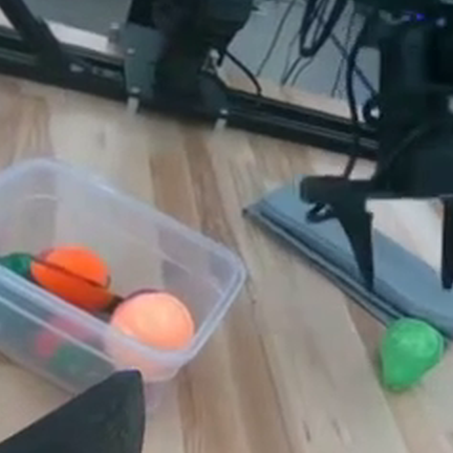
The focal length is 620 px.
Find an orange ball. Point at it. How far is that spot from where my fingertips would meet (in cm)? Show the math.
Where the fingertips would meet: pixel (310, 391), depth ≈ 10.9 cm
Orange ball: pixel (67, 270), depth ≈ 37.9 cm
Forward = object depth − fingertip depth = 37.9 − 10.9 = 27.0 cm
Right of the fingertips ≈ -12.2 cm
Down from the fingertips ≈ -2.8 cm
Distance = √(forward² + right² + down²) = √(27.0² + (-12.2)² + (-2.8)²) = 29.8 cm
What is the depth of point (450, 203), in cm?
51.7
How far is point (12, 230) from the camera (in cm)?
43.0
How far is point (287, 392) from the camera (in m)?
0.47
